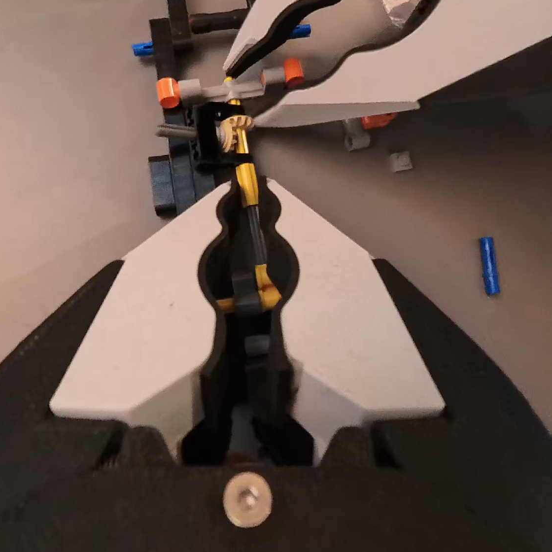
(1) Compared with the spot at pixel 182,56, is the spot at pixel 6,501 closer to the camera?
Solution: yes
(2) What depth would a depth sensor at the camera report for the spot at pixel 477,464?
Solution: approx. 2.5 inches
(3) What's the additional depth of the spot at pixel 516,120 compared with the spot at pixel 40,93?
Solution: approx. 1.9 inches
